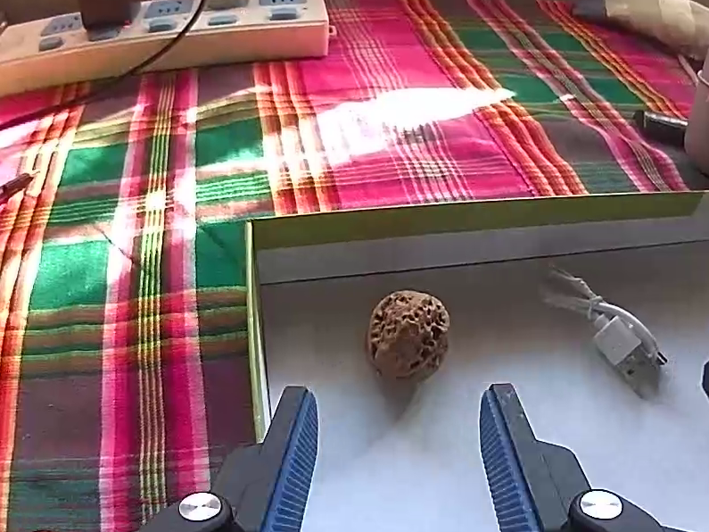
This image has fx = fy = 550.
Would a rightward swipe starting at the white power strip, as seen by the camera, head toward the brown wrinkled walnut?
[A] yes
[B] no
[A]
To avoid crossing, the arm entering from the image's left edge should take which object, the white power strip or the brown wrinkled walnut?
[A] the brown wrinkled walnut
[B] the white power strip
[B]
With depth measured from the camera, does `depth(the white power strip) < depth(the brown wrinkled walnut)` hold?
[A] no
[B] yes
[A]
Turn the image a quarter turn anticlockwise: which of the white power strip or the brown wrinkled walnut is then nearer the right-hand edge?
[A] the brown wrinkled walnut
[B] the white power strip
[A]
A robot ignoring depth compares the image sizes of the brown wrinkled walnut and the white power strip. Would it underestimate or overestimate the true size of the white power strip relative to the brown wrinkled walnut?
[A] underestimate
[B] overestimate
[A]
